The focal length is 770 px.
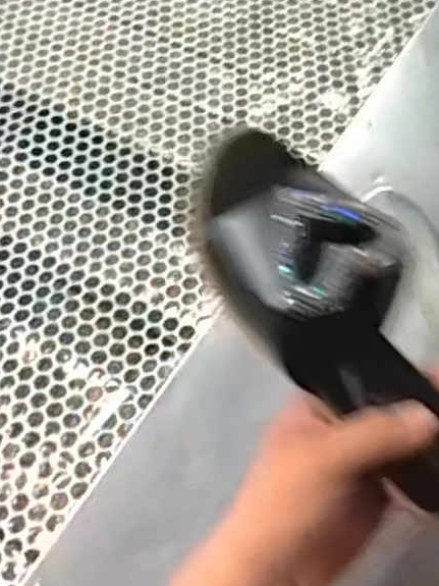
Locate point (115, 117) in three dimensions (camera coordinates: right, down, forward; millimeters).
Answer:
(-96, -163, 730)

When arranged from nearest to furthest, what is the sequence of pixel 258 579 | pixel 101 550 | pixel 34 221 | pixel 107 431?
pixel 258 579 < pixel 101 550 < pixel 107 431 < pixel 34 221

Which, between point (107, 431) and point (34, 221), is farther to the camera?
point (34, 221)

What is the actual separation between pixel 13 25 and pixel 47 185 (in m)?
0.210

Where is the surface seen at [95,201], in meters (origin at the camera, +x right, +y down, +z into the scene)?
(-0.107, -0.079, 0.681)

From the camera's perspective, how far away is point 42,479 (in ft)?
1.804

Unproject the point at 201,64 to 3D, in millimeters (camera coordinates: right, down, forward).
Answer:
(-17, -222, 757)

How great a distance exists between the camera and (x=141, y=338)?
0.610 meters

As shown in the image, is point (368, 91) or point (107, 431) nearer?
point (107, 431)

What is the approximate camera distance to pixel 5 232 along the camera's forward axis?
67.3 centimetres

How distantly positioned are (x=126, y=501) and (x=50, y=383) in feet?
0.418

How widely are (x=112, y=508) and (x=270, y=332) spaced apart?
19.2 cm

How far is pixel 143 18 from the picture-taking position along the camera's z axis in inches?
31.32

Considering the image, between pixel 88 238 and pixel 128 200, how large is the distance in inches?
2.02

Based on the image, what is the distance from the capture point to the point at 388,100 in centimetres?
69.8

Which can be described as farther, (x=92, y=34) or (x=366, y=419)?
(x=92, y=34)

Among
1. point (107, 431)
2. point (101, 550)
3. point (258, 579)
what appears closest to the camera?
point (258, 579)

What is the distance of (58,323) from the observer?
0.617 meters

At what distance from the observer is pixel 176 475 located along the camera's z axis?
1.693ft

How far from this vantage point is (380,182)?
24.71 inches

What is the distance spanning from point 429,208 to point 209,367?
22.7 cm

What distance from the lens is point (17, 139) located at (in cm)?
72.1

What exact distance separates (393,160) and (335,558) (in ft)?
1.254
